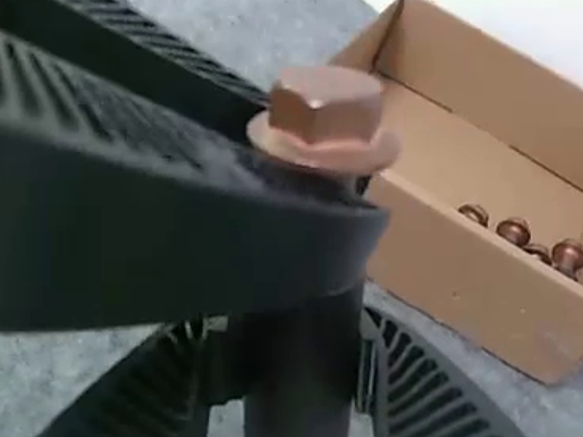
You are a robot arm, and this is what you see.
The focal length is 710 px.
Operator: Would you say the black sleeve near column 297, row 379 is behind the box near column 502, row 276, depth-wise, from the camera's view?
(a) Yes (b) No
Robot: (b) No
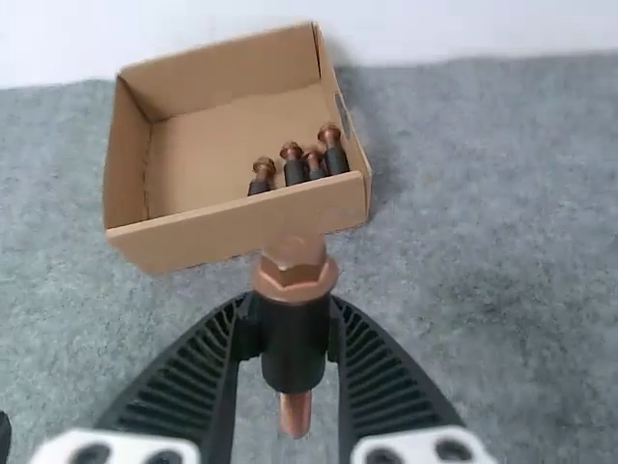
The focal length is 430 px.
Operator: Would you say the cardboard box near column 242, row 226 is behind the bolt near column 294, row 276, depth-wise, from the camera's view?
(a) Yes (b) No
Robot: (a) Yes
